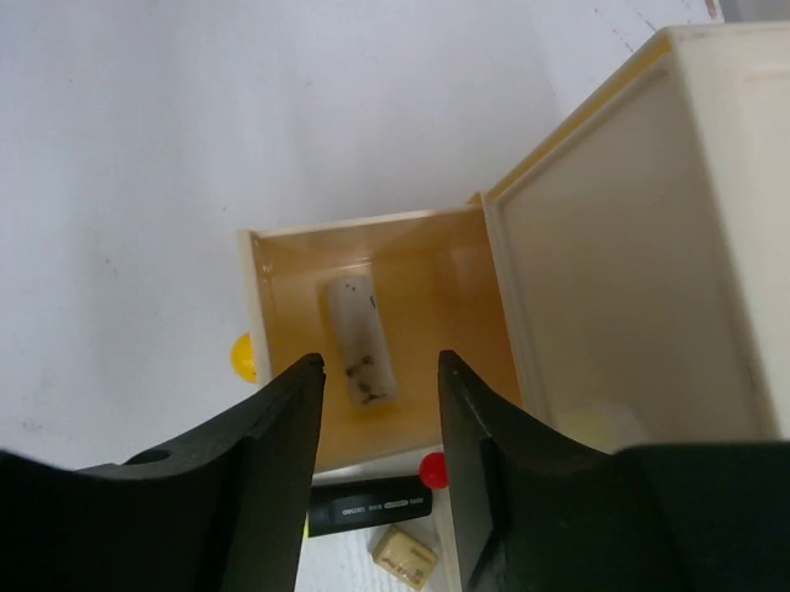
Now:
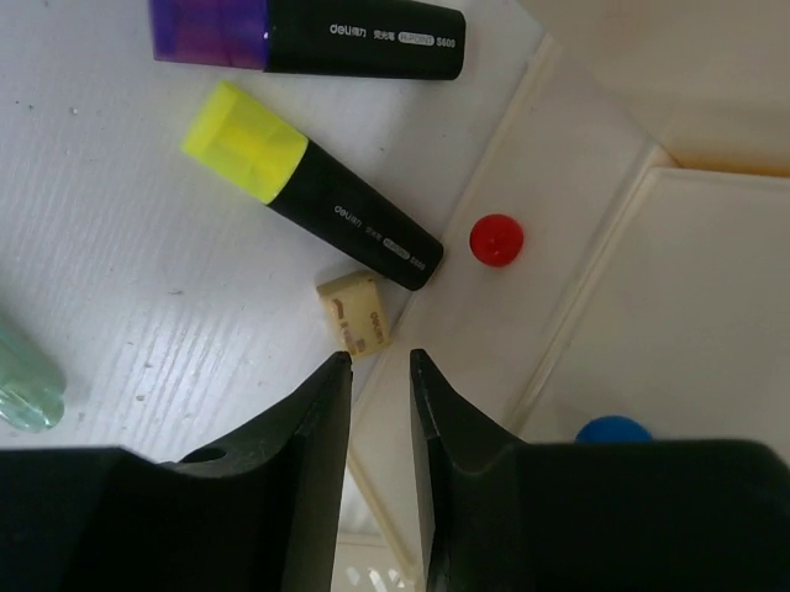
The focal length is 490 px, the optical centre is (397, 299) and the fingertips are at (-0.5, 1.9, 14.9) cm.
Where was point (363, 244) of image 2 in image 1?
[377, 515]
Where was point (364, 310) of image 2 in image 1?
[404, 550]
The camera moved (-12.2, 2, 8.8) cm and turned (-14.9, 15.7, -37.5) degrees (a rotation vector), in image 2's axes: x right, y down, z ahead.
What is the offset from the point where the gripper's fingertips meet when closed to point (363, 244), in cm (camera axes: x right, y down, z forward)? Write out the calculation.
Same point in image 1: (377, 515)
Lens distortion: small
Without the rotation = (377, 515) rotated by (14.9, -15.7, 37.5) degrees = (160, 295)
Parallax in x = 160 - 363 = -203 px
Pixels from centre = 160 - 397 = -237 px
Depth = (focal length × move right - pixels from centre × move ahead) / parallax = (490 × (-12.2) - (-237) × 8.8) / (-203) = (-5978 - (-2085.6)) / (-203) = -3892.4 / (-203) = 19.2 cm
Right of the camera = (x - centre x) × depth / focal length = (363 - 397) × 19.2 / 490 = -1.3 cm
Down from the camera = (y - centre y) × depth / focal length = (244 - 299) × 19.2 / 490 = -2.2 cm
From the fingertips = (right, down, depth) - fingertips = (-1.3, -2.2, 19.2) - (-0.5, 1.9, 14.9) = (-0.8, -4.1, 4.3) cm
Between the fingers? no
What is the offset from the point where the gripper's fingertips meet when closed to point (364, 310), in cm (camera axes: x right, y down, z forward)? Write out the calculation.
Same point in image 1: (404, 550)
Lens distortion: small
Without the rotation = (404, 550) rotated by (14.9, -15.7, 37.5) degrees = (166, 337)
Parallax in x = 166 - 364 = -198 px
Pixels from centre = 166 - 397 = -231 px
Depth = (focal length × move right - pixels from centre × move ahead) / parallax = (490 × (-12.2) - (-231) × 8.8) / (-198) = (-5978 - (-2032.8)) / (-198) = -3945.2 / (-198) = 19.9 cm
Right of the camera = (x - centre x) × depth / focal length = (364 - 397) × 19.9 / 490 = -1.3 cm
Down from the camera = (y - centre y) × depth / focal length = (310 - 299) × 19.9 / 490 = 0.4 cm
From the fingertips = (right, down, depth) - fingertips = (-1.3, 0.4, 19.9) - (-0.5, 1.9, 14.9) = (-0.8, -1.5, 5.0) cm
Between the fingers? no
